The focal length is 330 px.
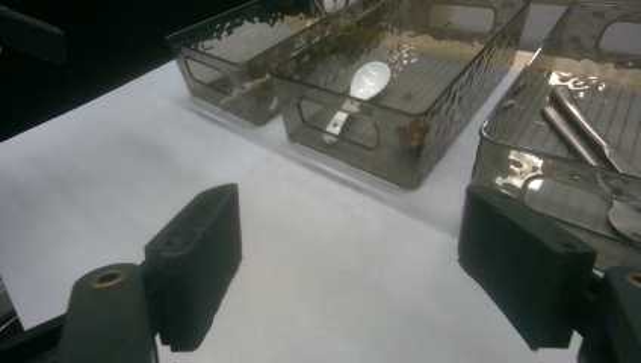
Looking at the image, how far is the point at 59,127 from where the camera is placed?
1.434 feet

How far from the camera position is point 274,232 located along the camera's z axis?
26.7cm

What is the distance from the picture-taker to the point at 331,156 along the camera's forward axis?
0.32 meters

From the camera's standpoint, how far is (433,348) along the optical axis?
190 millimetres

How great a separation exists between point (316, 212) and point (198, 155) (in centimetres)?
16.0

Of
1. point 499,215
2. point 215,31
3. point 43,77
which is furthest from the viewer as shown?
point 43,77

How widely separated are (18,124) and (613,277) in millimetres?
731

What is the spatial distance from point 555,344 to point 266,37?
53.4cm

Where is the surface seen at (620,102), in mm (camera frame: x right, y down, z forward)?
(298, -79, 324)

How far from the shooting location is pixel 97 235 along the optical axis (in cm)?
29.1

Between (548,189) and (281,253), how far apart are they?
21.7 centimetres

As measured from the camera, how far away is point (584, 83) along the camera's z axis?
0.35 metres

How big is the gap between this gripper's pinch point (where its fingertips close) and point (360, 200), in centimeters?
16.8

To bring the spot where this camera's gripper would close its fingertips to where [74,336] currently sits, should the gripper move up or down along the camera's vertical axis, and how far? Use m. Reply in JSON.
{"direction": "down", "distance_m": 0.016}

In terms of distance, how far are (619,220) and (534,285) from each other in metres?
0.24

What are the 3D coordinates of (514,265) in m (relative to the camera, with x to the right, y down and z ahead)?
(0.043, 0.018, 0.072)

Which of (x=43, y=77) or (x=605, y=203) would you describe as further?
(x=43, y=77)

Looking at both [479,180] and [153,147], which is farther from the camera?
[153,147]

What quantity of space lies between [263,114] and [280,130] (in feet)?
0.09

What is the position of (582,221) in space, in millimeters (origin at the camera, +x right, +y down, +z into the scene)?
(190, 29, 236)

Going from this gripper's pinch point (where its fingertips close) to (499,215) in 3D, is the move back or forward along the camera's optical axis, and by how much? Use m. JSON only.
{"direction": "back", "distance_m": 0.035}

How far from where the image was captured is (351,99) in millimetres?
249

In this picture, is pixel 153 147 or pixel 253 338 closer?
pixel 253 338

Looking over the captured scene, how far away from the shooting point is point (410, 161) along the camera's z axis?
0.25m

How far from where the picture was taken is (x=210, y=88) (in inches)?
15.43

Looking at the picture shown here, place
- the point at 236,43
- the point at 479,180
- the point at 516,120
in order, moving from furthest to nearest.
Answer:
the point at 236,43
the point at 516,120
the point at 479,180

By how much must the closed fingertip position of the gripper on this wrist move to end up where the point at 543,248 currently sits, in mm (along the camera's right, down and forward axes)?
(35, 6, -49)
